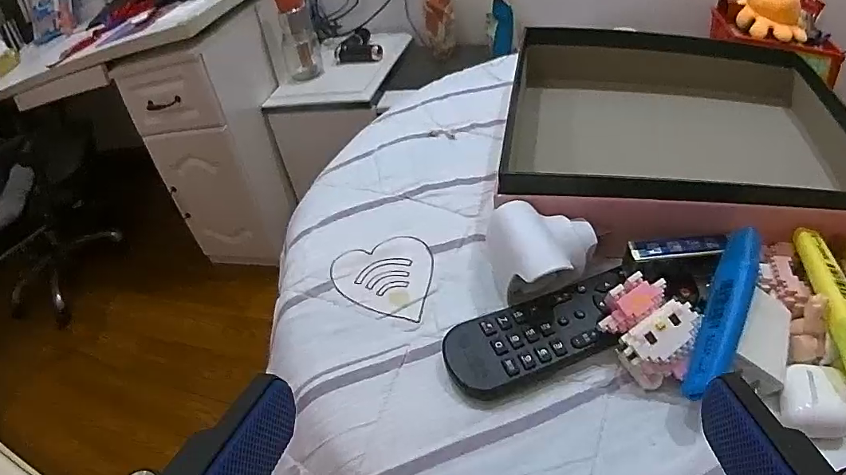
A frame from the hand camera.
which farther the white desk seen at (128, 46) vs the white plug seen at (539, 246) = The white desk.
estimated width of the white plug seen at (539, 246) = 0.06 meters.
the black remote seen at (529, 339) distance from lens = 0.24 meters.
